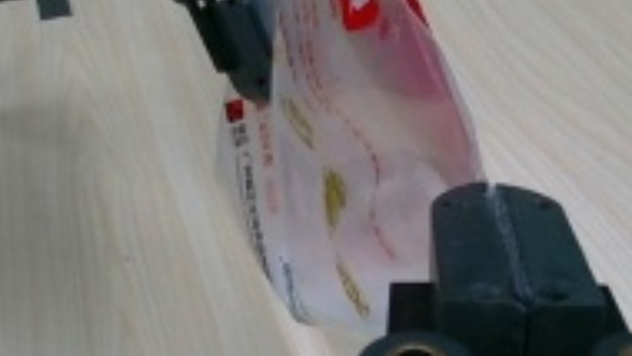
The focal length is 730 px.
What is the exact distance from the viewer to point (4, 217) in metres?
0.41

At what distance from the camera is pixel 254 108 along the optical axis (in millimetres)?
249

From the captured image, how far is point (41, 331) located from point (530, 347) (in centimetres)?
32.0

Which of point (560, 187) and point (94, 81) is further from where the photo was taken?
point (94, 81)

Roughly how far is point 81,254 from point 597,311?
345 millimetres

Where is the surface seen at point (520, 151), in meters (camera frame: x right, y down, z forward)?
(0.123, -0.016, 0.423)

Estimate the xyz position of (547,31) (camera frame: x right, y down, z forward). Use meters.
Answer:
(0.168, -0.107, 0.509)

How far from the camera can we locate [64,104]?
47.3cm

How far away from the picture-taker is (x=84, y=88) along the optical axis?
0.48m

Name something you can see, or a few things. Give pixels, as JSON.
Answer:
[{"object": "bag", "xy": [347, 114]}]

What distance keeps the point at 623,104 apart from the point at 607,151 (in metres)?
0.05

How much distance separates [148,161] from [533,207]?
1.155 feet

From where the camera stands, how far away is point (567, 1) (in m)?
0.54

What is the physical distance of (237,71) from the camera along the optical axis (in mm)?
245

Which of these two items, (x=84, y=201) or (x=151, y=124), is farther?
(x=151, y=124)

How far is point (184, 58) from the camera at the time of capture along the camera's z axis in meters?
0.50

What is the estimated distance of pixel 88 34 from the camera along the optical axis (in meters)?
0.52

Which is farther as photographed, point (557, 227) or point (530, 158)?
point (530, 158)
